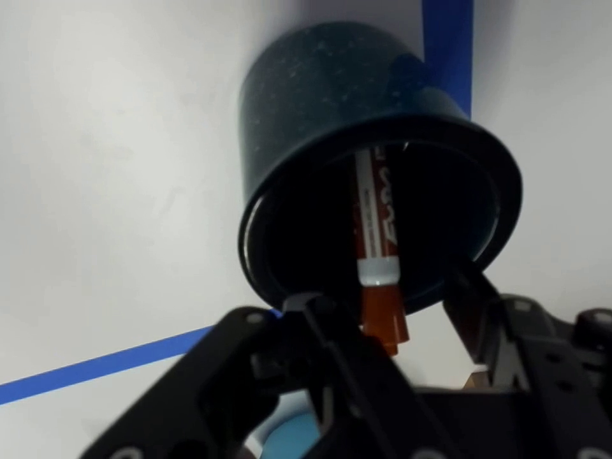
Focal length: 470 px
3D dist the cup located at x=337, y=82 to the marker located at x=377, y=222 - 56 millimetres
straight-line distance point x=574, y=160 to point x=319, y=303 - 231 millimetres
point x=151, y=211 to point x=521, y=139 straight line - 214 millimetres
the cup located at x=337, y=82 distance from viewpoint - 161 millimetres
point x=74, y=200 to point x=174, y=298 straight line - 96 millimetres
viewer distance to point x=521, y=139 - 266 millimetres
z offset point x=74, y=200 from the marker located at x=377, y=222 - 64 millimetres
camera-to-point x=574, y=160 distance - 283 millimetres
